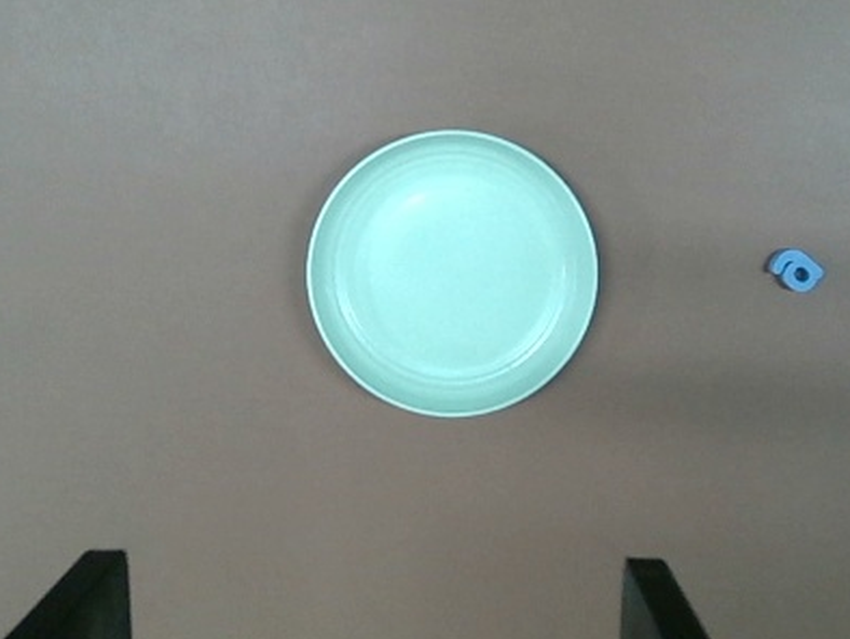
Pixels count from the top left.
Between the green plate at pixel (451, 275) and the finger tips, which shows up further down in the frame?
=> the finger tips
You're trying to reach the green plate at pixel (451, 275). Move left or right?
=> right
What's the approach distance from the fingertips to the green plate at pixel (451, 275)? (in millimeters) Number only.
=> 438
